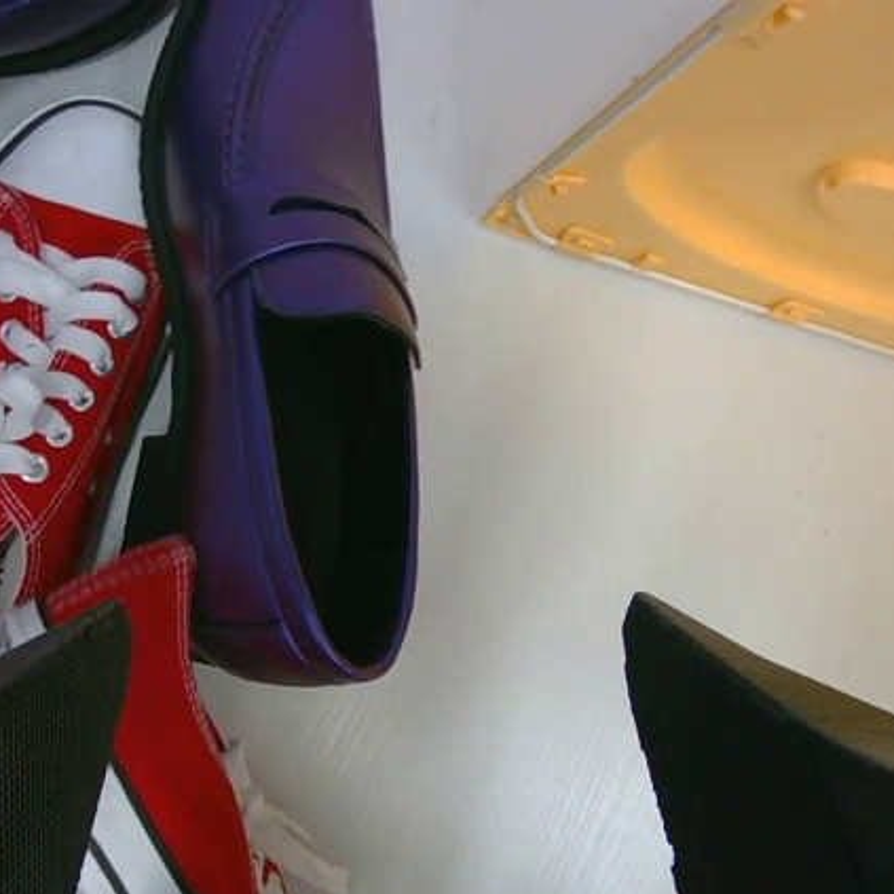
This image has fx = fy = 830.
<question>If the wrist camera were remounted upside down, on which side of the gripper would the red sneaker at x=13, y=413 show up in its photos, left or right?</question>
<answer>right</answer>
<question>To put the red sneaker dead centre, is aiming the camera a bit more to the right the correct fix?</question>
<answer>no</answer>
